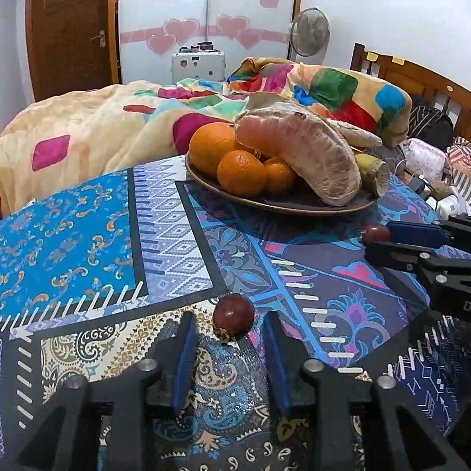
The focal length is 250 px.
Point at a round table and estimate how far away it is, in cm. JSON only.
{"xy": [71, 255], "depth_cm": 16.1}
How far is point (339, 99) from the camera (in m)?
0.548
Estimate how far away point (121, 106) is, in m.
0.473
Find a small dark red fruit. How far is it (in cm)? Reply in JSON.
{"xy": [234, 314], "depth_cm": 12.1}
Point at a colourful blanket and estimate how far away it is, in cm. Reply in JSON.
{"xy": [91, 119], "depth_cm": 42.6}
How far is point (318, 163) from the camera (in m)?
0.170
